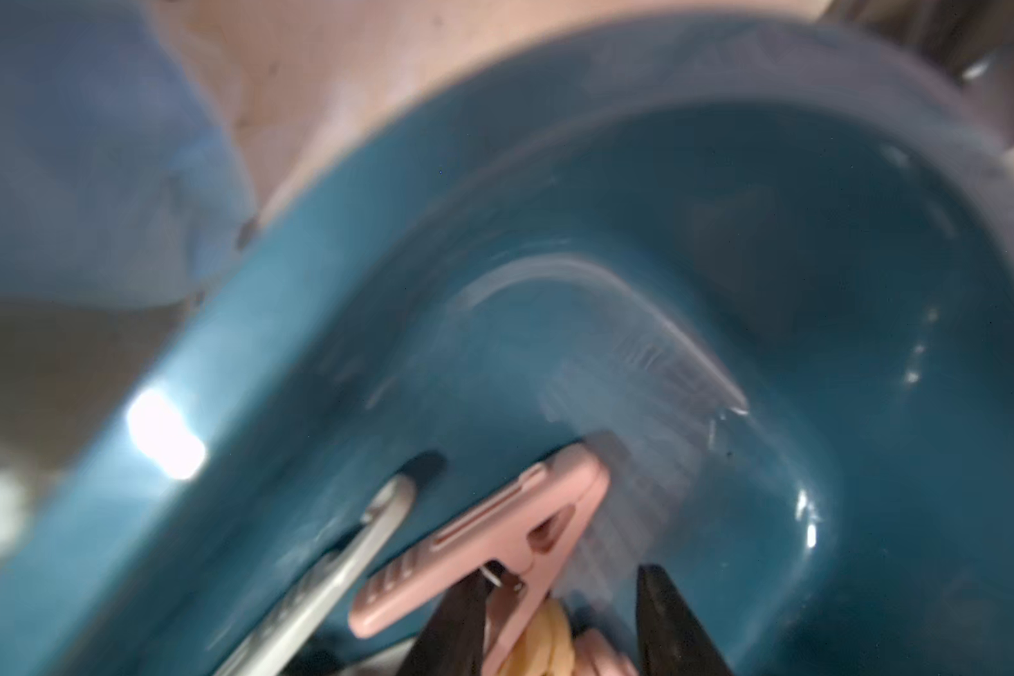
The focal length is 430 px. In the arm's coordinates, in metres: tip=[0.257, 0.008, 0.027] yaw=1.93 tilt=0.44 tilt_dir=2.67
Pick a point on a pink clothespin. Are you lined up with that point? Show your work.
Pink clothespin: at (522, 530)
Going straight down, the gripper lands at: (553, 600)
Error right in the picture ≈ -0.008 m
Error up in the picture ≈ 0.019 m
Picture right, in the arm's axes = (cos(yaw), sin(yaw)) = (cos(1.93), sin(1.93)) = (-0.352, 0.936)
Picture up, in the arm's axes = (-sin(yaw), cos(yaw)) = (-0.936, -0.352)
Move = error right · picture right + error up · picture up = -0.008 · (-0.352, 0.936) + 0.019 · (-0.936, -0.352) = (-0.015, -0.014) m
New position = tip + move = (0.257, 0.008) + (-0.015, -0.014) = (0.242, -0.006) m
Length of the move = √((-0.015)² + (-0.014)²) = 0.021 m
Lined up (within 0.02 m)? 0.021 ≥ 0.02, so no
